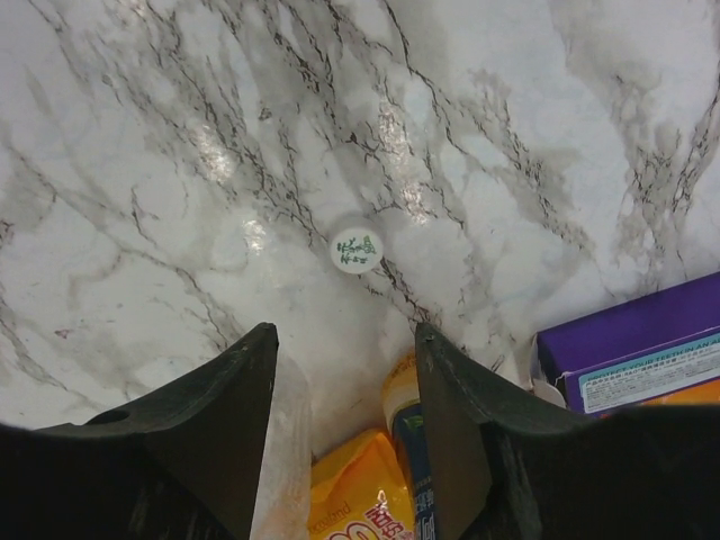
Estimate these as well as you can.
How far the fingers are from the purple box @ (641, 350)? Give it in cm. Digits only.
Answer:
19.8
